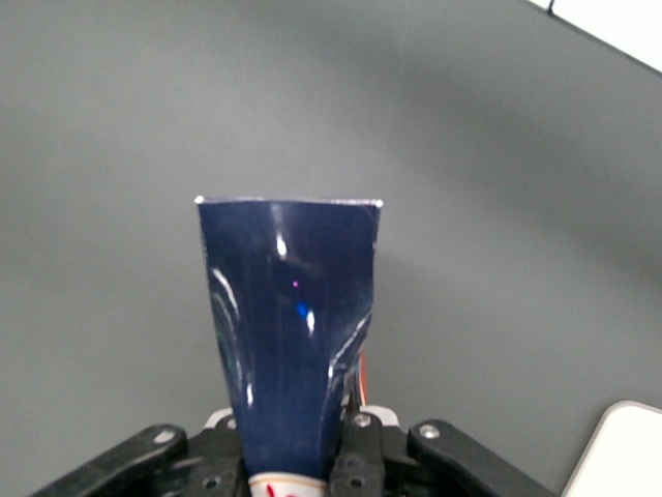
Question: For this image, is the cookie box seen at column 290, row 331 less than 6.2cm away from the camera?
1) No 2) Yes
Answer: 1)

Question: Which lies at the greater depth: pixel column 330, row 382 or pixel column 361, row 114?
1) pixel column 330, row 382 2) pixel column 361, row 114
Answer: 2)

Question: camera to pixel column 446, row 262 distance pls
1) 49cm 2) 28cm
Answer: 1)

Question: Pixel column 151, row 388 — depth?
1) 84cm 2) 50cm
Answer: 2)

